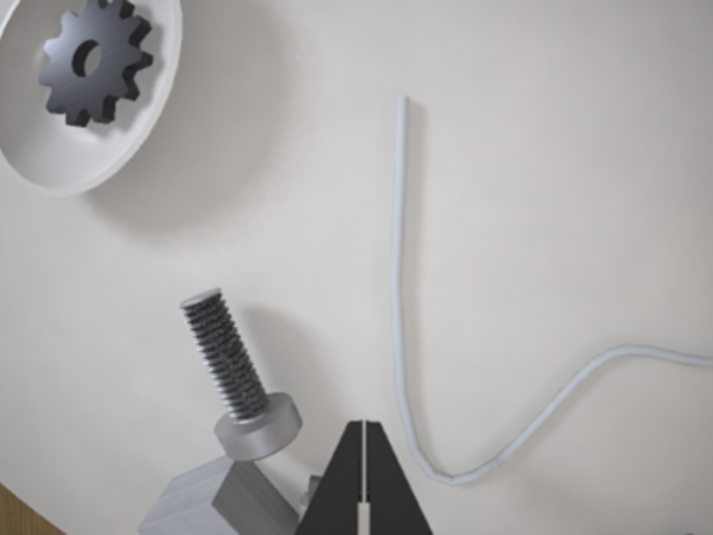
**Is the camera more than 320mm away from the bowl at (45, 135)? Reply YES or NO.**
NO

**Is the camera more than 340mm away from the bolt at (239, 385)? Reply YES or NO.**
NO

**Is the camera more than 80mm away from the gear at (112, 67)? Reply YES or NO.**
YES

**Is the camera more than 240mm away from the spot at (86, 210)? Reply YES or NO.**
NO

